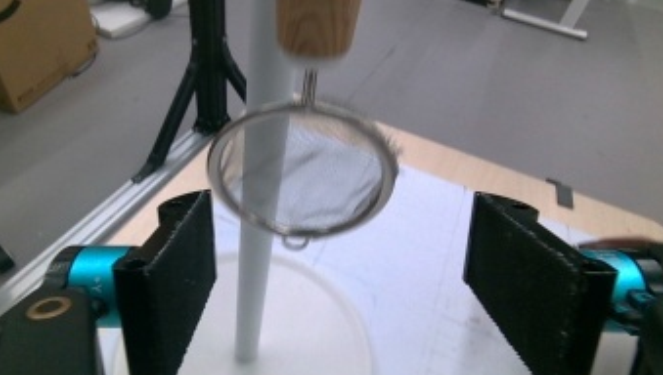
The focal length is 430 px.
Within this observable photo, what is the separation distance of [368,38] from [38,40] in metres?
1.494

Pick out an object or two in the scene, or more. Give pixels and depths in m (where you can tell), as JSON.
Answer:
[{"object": "pole", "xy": [259, 290], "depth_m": 0.271}, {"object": "strainer", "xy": [302, 176]}]

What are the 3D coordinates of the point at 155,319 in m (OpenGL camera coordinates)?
(-0.030, -0.023, -0.070)

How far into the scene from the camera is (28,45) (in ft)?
4.567

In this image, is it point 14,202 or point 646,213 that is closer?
point 14,202

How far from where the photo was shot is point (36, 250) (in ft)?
3.481

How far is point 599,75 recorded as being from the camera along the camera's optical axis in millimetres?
2347

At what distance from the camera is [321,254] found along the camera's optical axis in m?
0.440

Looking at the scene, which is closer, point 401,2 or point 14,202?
point 14,202

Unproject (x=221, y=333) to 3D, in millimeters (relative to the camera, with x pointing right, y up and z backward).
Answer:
(-93, -123, -349)

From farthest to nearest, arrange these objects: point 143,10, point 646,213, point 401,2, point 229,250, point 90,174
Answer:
point 401,2 → point 143,10 → point 646,213 → point 90,174 → point 229,250

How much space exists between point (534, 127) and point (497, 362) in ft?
5.520

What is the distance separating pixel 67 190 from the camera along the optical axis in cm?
122.2

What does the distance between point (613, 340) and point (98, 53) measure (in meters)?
2.001

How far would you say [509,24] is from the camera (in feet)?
8.825

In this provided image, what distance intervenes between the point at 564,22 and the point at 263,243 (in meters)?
3.007

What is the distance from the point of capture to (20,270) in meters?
1.013

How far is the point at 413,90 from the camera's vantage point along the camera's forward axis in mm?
1929
